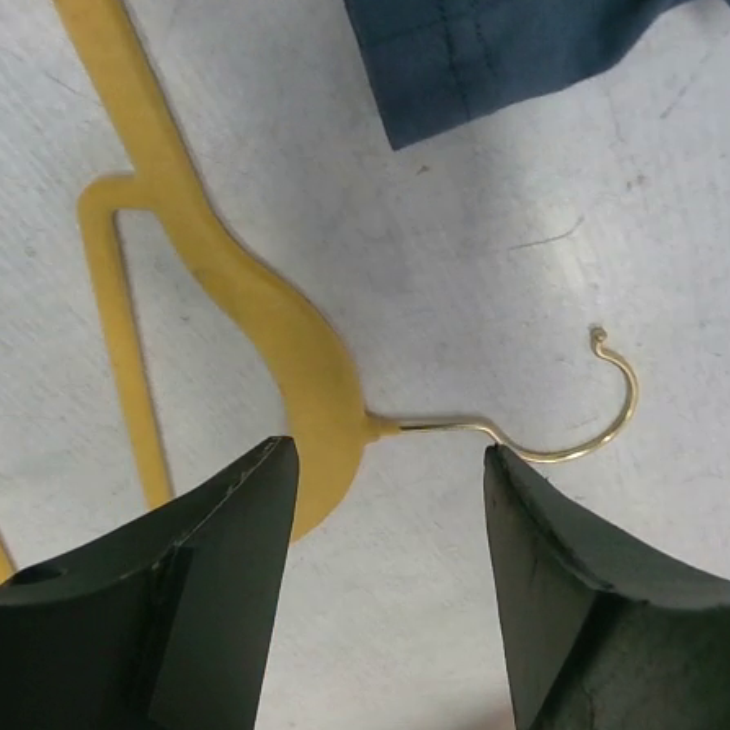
In gripper-forward terms, how far away is the navy cloth at (453, 48) from the tips? In mm, please.
49 mm
What's the left-right separation from the fingertips to the navy cloth at (453, 48)? In mm, please.
13 mm right
how far till the fingertips are even with the gold hook at (456, 423)
In mm, please.
37 mm
In which direction and by how much should the end effector translate sideways to align with the gold hook at (456, 423)? In mm, please.
20 mm right
